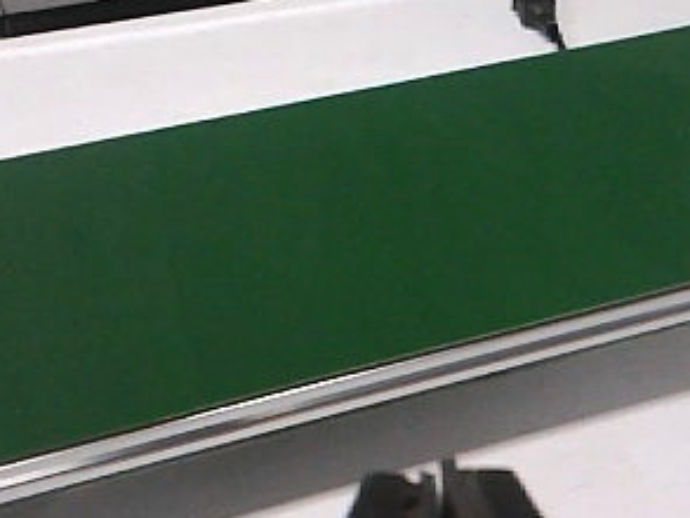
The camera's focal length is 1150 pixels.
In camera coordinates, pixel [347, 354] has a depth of 41.3 cm.
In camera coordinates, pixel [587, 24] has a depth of 65.9 cm.
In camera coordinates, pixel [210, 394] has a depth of 40.3 cm.
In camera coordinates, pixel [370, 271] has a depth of 43.8 cm.
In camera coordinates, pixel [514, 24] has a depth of 66.0 cm.
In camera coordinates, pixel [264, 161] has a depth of 48.2 cm.
